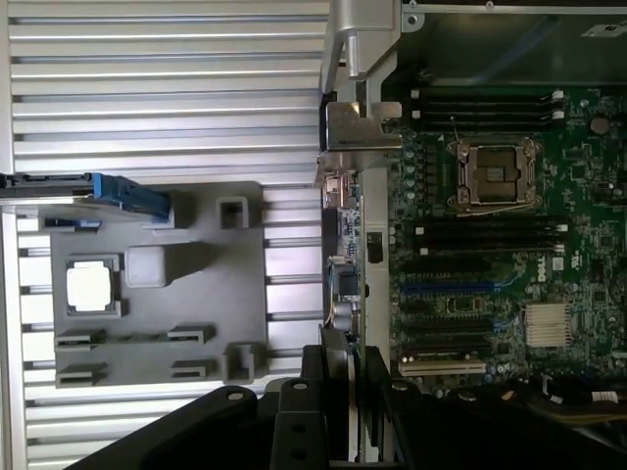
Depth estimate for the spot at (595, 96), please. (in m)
0.402 meters
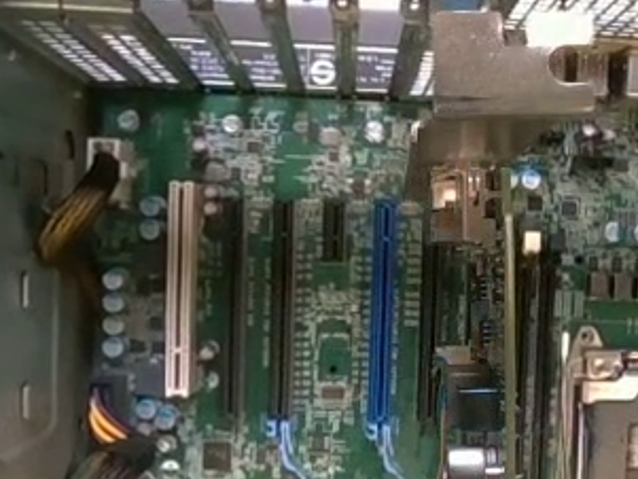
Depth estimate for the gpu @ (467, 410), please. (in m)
0.158 meters
